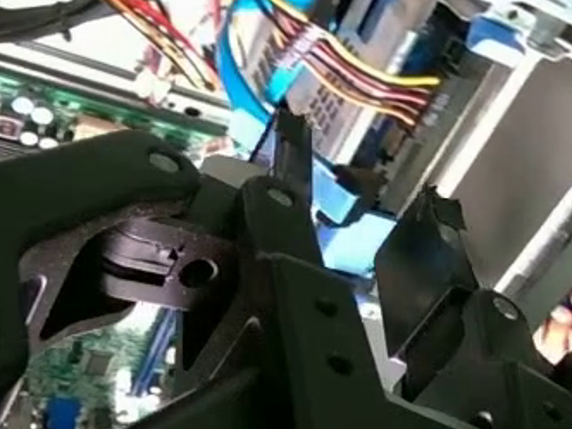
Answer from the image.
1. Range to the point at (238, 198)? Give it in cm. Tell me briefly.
11.6 centimetres or so.
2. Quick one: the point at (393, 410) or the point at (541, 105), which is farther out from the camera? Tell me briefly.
I'd go with the point at (541, 105).
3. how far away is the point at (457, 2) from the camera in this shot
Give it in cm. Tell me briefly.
It's about 20.7 centimetres away.
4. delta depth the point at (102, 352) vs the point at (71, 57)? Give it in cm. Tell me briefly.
Just about 11.0 centimetres.
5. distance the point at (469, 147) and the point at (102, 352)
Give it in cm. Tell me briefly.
Just about 30.4 centimetres.
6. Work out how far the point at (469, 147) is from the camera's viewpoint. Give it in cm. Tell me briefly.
The point at (469, 147) sits about 23.3 centimetres away.
